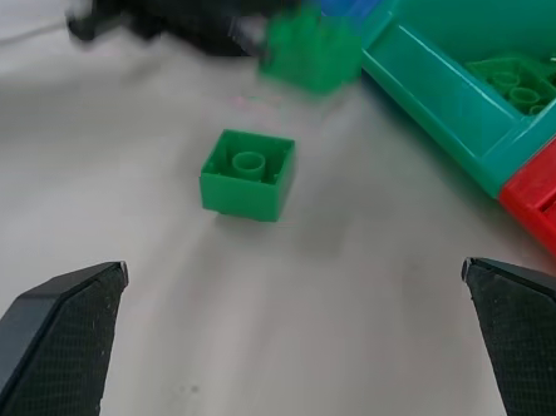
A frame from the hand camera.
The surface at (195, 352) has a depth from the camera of 0.169 meters.
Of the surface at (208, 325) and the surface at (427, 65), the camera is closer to the surface at (208, 325).
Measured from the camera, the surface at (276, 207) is 0.205 meters away.
